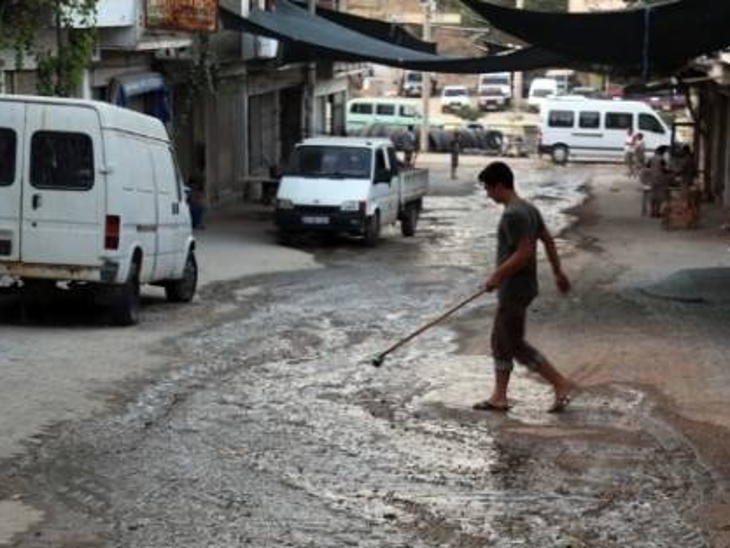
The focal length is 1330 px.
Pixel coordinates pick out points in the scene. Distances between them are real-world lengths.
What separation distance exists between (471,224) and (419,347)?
17.0 metres

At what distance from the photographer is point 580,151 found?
2020 inches

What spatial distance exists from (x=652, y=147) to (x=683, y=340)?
3796 centimetres

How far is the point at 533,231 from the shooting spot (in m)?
9.23

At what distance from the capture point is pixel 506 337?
31.0 feet

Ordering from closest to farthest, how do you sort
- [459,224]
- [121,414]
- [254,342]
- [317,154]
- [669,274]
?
[121,414], [254,342], [669,274], [317,154], [459,224]

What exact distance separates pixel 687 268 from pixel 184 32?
10.1 m

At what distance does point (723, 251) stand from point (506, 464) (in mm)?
17199

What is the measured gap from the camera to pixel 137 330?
43.1 ft

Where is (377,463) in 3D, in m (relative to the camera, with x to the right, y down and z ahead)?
(0.07, 1.14, 8.02)

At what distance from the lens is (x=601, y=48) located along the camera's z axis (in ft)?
47.2

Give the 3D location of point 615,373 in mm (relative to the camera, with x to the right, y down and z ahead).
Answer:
(2105, 839, 11132)

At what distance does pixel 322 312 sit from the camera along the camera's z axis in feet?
50.9

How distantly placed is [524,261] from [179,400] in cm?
270

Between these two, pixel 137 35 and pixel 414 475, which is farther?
pixel 137 35

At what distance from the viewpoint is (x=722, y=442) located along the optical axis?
8505mm

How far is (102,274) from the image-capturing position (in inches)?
492

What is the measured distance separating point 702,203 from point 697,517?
2940cm

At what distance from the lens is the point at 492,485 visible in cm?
749

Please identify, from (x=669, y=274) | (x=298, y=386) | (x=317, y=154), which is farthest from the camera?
(x=317, y=154)

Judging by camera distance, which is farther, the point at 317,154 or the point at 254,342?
the point at 317,154

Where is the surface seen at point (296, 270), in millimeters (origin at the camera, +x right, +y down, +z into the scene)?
(-1037, -53, 20149)
